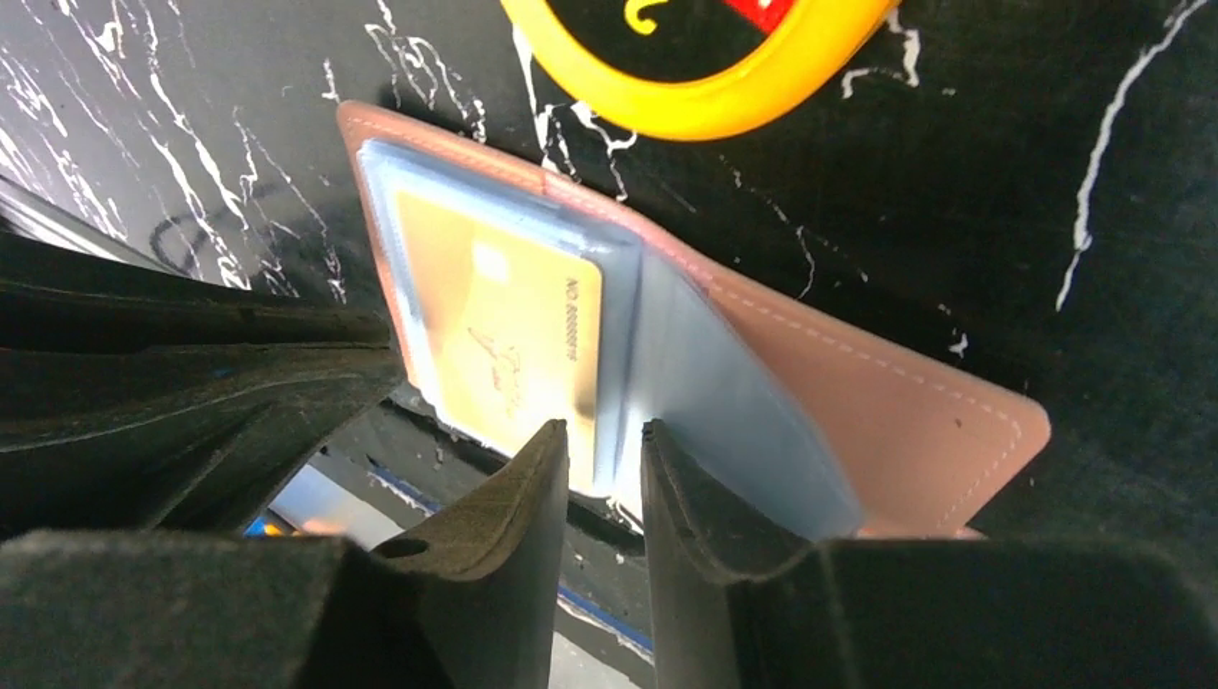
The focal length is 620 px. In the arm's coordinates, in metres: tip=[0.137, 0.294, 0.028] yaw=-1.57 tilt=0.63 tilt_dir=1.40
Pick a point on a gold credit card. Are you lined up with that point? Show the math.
Gold credit card: at (494, 330)
Going straight down, the gripper lands at: (624, 406)
Error right in the picture: about -0.034 m
Error up in the picture: about 0.012 m
Picture right, in the arm's axes = (cos(yaw), sin(yaw)) = (cos(-1.57), sin(-1.57)) = (0.001, -1.000)
Picture up, in the arm's axes = (-sin(yaw), cos(yaw)) = (1.000, 0.001)
Move = error right * picture right + error up * picture up = -0.034 * (0.001, -1.000) + 0.012 * (1.000, 0.001) = (0.012, 0.034) m
Goal = tip + move = (0.137, 0.294) + (0.012, 0.034) = (0.149, 0.328) m
Distance to move = sqrt(0.012^2 + 0.034^2) = 0.036 m
Lined up (within 0.02 m)? 0.036 >= 0.02, so no
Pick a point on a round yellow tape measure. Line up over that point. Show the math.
Round yellow tape measure: at (691, 59)
Going straight down, the gripper lands at: (624, 406)
Error right in the picture: about 0.018 m
Error up in the picture: about 0.091 m
Picture right, in the arm's axes = (cos(yaw), sin(yaw)) = (cos(-1.57), sin(-1.57)) = (0.001, -1.000)
Picture up, in the arm's axes = (-sin(yaw), cos(yaw)) = (1.000, 0.001)
Move = error right * picture right + error up * picture up = 0.018 * (0.001, -1.000) + 0.091 * (1.000, 0.001) = (0.091, -0.018) m
Goal = tip + move = (0.137, 0.294) + (0.091, -0.018) = (0.228, 0.276) m
Distance to move = sqrt(0.091^2 + (-0.018)^2) = 0.093 m
Lined up to begin with (within 0.02 m)? 0.093 >= 0.02, so no
